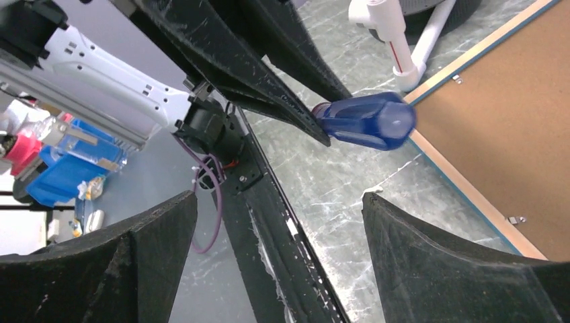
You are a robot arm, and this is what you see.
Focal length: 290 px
**Give the depth of the surface at (433,281) relative to the camera.**
0.073 meters.

**Give an estimate of the distance between the surface at (49,200) and the surface at (299,29).**
1.024 meters.

**Estimate the distance from the camera to the surface at (299,29).**
0.150 meters.

